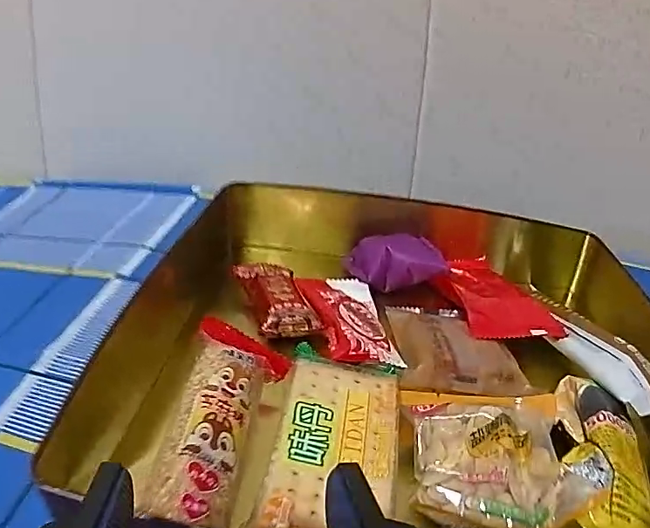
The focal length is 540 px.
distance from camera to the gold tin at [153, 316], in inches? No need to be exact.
about 10 in
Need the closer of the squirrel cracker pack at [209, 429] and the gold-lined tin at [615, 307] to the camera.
the squirrel cracker pack
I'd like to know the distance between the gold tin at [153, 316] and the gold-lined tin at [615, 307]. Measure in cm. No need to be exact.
about 29 cm
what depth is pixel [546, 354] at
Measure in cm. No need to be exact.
about 30 cm
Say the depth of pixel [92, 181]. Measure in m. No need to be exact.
about 0.52 m
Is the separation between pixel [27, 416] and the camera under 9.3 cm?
no
